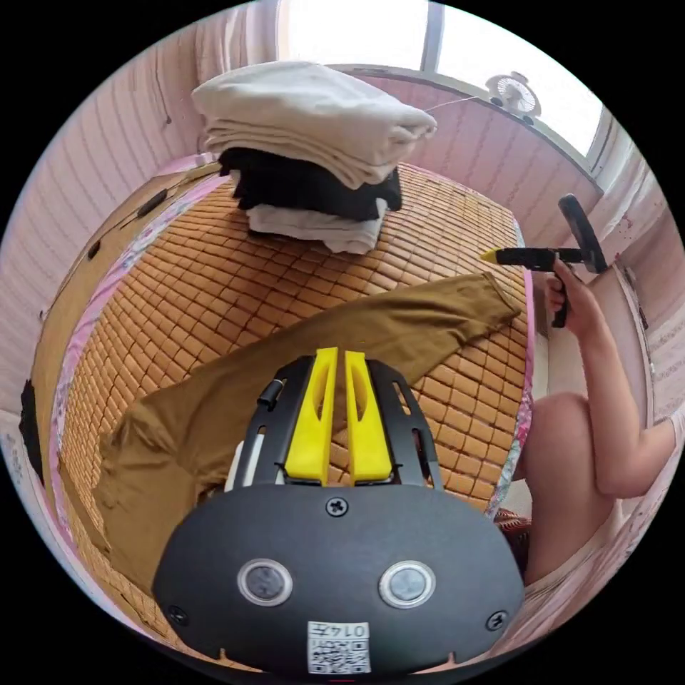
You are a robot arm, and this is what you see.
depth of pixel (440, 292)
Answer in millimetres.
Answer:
Approx. 266 millimetres
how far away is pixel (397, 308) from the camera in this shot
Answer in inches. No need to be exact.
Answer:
Approx. 10 inches
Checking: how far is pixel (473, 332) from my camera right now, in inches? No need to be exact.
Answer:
Approx. 10 inches
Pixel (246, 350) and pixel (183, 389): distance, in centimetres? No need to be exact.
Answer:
Approx. 10 centimetres
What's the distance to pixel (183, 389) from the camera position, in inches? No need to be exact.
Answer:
Approx. 8 inches
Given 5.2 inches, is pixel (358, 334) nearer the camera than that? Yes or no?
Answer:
No
